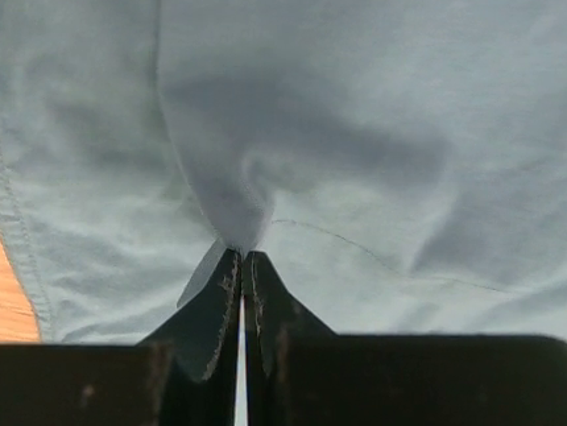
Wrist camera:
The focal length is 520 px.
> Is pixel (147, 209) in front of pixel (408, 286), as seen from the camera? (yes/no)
Yes
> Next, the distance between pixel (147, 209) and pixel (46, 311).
0.065 m
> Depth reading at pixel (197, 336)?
0.085 m
